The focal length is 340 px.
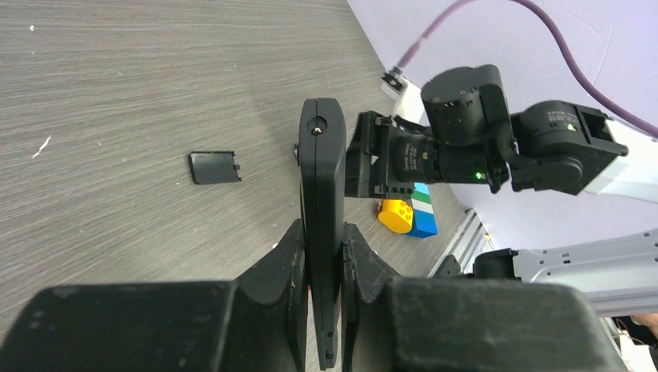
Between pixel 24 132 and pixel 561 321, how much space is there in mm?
377

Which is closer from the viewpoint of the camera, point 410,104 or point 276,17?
point 410,104

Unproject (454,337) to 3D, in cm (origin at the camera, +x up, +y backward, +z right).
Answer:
(-1.4, -3.1, 1.2)

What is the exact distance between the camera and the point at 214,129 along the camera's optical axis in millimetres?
408

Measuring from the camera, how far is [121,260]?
0.29m

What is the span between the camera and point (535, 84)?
2.145ft

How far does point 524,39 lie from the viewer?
0.64 meters

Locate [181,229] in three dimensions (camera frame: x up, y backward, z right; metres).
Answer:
(-0.043, -0.338, -0.149)

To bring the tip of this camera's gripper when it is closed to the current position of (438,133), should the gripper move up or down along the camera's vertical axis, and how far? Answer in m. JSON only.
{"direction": "up", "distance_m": 0.070}

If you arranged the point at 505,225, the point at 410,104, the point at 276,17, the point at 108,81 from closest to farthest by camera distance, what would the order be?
the point at 108,81 → the point at 410,104 → the point at 276,17 → the point at 505,225

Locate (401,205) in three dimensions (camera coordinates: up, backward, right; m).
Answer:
(-0.031, -0.546, 0.118)

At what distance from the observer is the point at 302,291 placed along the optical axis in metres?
0.10

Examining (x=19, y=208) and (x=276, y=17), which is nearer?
(x=19, y=208)

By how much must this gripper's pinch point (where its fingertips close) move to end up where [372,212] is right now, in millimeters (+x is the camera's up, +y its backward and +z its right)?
(-24, -404, 74)

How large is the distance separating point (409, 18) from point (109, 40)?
60.3 centimetres

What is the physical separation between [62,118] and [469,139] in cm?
37.6

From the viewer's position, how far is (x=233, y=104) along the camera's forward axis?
1.444 feet

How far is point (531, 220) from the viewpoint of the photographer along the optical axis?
0.75m

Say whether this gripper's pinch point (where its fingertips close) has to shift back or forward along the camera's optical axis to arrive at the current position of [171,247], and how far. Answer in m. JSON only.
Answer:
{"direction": "forward", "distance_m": 0.175}

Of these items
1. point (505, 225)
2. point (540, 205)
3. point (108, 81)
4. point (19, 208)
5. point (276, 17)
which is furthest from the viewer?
point (505, 225)

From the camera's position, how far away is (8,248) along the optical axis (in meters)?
0.25

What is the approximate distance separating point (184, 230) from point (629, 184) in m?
0.42

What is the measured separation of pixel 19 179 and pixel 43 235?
0.05m

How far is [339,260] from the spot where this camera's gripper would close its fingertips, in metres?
0.04

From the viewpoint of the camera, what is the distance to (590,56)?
59.7 centimetres

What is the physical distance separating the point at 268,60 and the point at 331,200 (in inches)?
18.98

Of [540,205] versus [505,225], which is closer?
[540,205]
